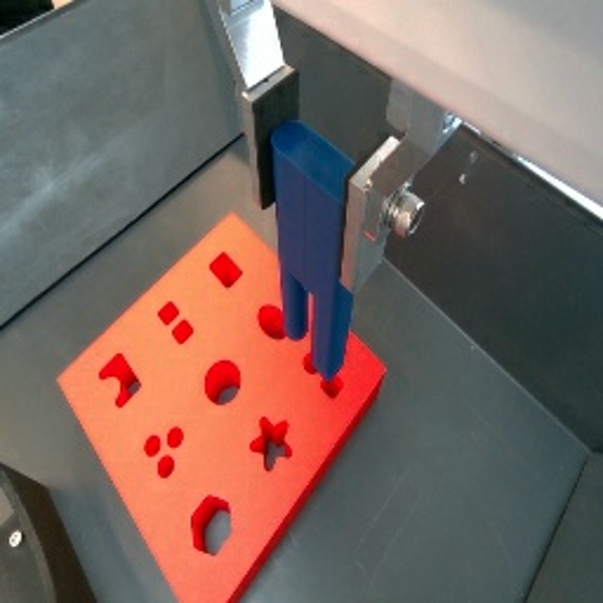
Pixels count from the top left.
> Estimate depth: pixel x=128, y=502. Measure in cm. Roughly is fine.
roughly 31 cm
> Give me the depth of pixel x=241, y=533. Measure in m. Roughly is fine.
roughly 0.30 m
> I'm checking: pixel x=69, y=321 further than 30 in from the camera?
no
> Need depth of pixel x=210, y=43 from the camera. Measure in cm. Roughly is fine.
roughly 55 cm
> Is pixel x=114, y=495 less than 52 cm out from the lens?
yes
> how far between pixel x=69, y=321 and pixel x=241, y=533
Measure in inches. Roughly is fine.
roughly 12 in
